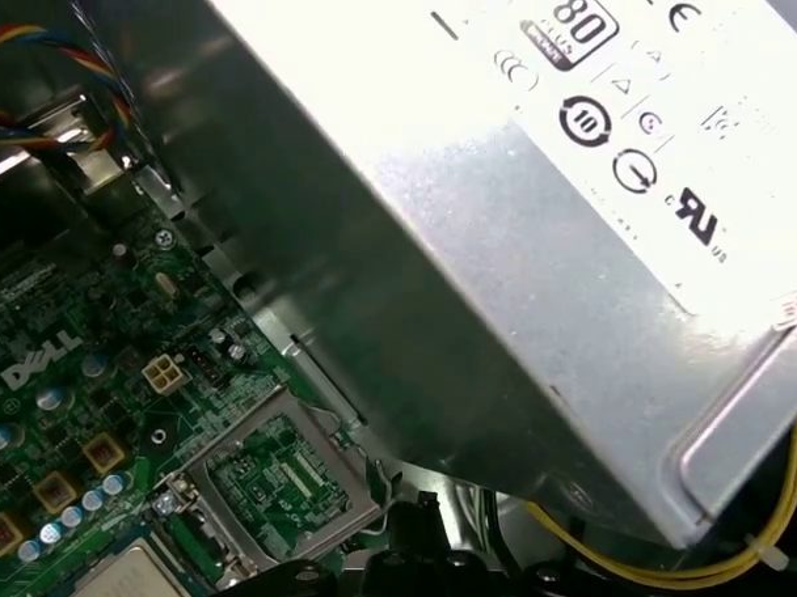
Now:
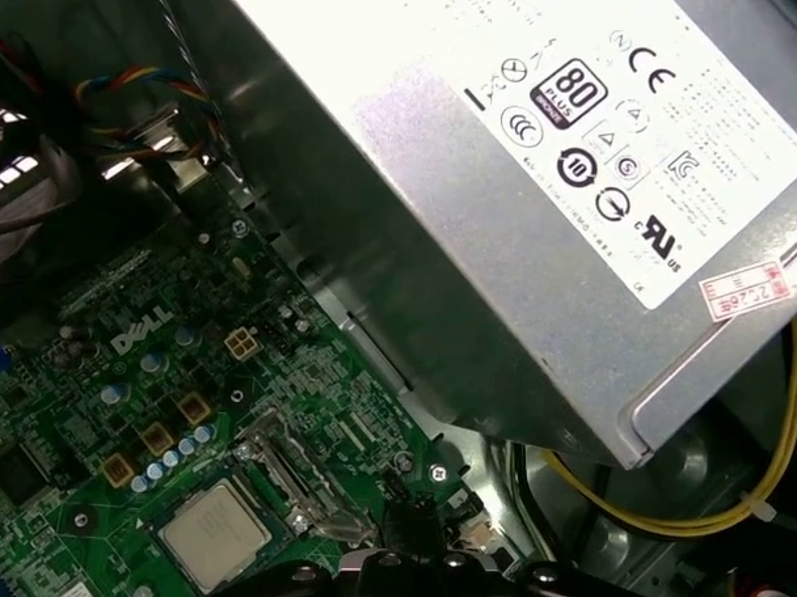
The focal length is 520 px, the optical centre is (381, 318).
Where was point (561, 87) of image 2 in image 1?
[560, 17]
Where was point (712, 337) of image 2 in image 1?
[775, 352]
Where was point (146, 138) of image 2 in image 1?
[45, 128]
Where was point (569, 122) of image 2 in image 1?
[572, 62]
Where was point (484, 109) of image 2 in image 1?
[457, 38]
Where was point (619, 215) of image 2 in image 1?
[644, 186]
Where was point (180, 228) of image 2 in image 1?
[89, 237]
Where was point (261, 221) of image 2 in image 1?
[191, 233]
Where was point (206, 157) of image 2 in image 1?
[126, 158]
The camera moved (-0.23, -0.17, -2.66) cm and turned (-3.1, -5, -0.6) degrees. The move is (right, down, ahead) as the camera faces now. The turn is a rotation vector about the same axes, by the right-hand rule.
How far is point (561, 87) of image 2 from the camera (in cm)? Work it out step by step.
Same point in image 1: (560, 17)
Lens distortion: small
Without the rotation = (560, 17) rotated by (3.1, 5, 0.6) degrees = (623, -31)
Parallax in y = -31 - 87 = -118 px
Pixels from centre = -31 - 318 = -349 px
Depth = (focal length × move down - pixels from centre × move ahead) / parallax = (520 × (-0.17) - (-349) × (-2.66)) / (-118) = (-88.4 - 928.34) / (-118) = -1016.74 / (-118) = 8.6 cm
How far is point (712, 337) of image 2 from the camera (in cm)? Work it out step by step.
Same point in image 1: (775, 352)
Lens distortion: small
Without the rotation = (775, 352) rotated by (3.1, 5, 0.6) degrees = (850, 330)
Parallax in x = 850 - 712 = 138 px
Pixels from centre = 850 - 381 = 469 px
Depth = (focal length × move right - pixels from centre × move ahead) / parallax = (520 × (-0.23) - 469 × (-2.66)) / 138 = (-119.6 - (-1247.54)) / 138 = 1127.94 / 138 = 8.2 cm
